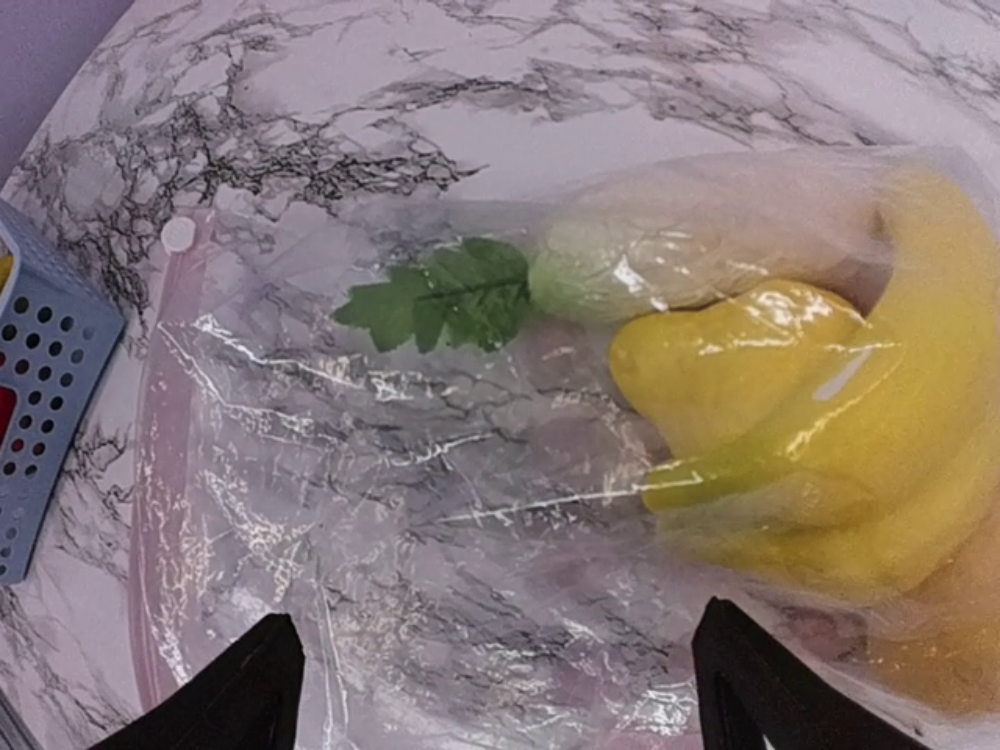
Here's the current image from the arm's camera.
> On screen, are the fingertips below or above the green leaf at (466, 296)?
below
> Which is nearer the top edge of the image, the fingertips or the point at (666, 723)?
the fingertips
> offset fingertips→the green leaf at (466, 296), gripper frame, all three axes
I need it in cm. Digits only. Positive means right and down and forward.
-0.9, -3.0, +11.1
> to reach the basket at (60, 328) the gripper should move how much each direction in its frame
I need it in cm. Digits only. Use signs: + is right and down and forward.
-21.9, -1.2, +13.9
